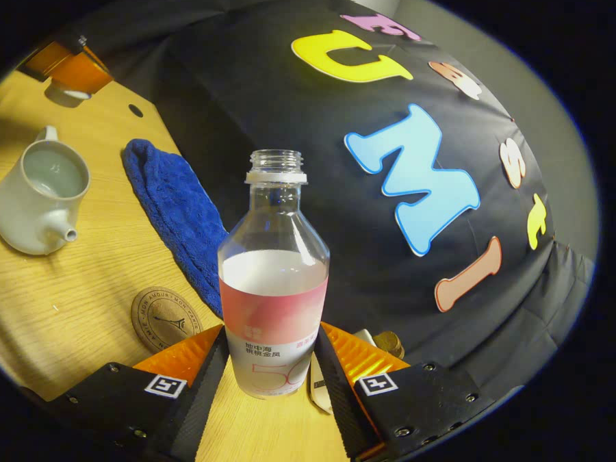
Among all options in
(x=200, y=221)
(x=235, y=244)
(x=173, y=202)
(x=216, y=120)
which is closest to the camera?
(x=235, y=244)

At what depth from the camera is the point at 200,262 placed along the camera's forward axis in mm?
255

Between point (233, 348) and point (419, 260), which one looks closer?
point (233, 348)

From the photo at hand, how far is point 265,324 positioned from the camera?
0.305 ft

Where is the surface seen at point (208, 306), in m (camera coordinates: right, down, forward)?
(-0.121, 0.108, 0.239)

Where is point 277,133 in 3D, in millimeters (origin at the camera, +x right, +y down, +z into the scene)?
(-63, -263, 469)

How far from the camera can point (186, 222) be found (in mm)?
273

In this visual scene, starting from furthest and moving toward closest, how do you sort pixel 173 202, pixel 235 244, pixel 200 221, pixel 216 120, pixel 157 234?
pixel 216 120, pixel 200 221, pixel 173 202, pixel 157 234, pixel 235 244

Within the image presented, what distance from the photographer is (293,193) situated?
0.333 feet

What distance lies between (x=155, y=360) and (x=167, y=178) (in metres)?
0.321

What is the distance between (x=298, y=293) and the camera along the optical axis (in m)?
0.095

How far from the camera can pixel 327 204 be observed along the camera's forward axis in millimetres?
481

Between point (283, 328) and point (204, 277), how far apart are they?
197mm

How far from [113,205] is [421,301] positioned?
2.196 ft

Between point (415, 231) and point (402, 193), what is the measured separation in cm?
10.4

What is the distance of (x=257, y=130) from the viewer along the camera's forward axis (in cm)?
46.8

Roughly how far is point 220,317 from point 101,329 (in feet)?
0.534

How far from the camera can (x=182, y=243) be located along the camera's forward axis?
0.813 ft

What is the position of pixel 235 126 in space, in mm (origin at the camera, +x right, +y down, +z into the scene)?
(-168, -298, 466)

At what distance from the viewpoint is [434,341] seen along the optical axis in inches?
19.98

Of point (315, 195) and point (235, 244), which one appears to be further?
point (315, 195)

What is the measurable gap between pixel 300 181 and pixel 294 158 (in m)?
0.013

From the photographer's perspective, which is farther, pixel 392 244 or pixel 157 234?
pixel 392 244
